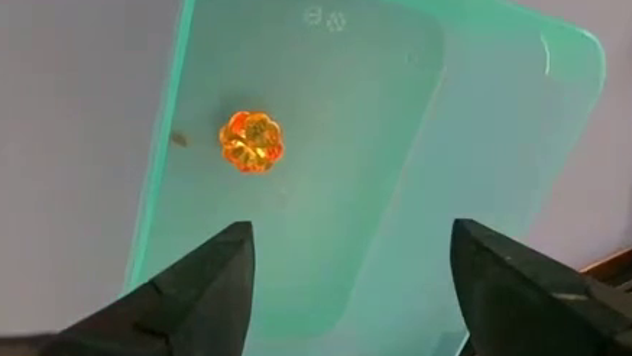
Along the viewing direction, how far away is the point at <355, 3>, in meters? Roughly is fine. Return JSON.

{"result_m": 0.17}

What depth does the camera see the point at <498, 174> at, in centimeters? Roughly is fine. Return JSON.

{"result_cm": 18}

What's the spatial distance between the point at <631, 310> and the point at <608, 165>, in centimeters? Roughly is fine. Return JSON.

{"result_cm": 23}

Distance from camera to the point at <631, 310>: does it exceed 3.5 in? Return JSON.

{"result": false}

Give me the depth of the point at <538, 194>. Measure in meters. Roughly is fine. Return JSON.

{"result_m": 0.16}

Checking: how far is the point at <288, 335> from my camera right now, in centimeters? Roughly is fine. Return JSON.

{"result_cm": 24}

